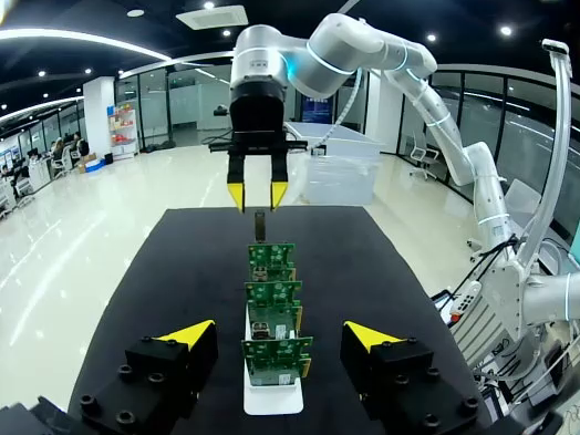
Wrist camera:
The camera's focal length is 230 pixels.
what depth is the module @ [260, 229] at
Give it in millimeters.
315 millimeters.
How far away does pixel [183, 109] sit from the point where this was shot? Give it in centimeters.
477.5 centimeters.
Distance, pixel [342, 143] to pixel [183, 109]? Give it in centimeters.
436.1 centimeters.
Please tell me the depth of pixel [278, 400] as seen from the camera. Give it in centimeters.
24.1 centimeters.
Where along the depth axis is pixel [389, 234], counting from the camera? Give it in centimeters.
218.2 centimeters.
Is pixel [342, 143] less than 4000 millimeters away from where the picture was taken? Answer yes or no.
Yes.
